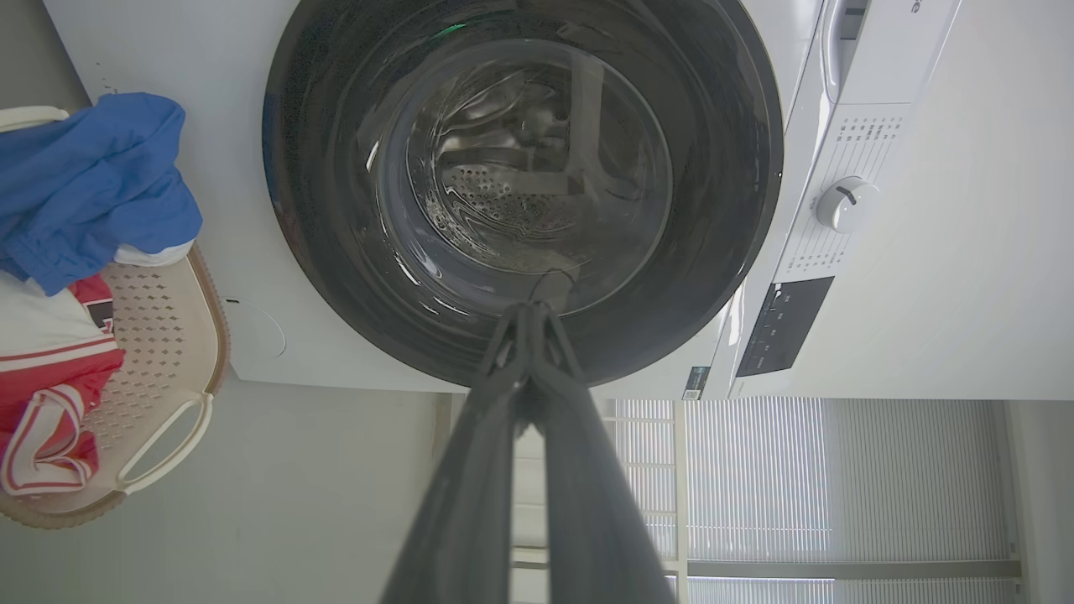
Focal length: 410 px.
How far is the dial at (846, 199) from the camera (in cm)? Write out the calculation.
Physical span ≈ 6.0 cm
Endpoints: (831, 229), (858, 177)
Span in the image = √((858 - 831)² + (229 - 177)²) = 59 px
Depth = focal length × physical span / span in the image = 410 × 6.0 / 59 = 41.7 cm
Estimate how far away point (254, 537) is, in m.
0.72
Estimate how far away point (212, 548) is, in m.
0.62
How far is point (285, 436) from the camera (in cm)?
80.9
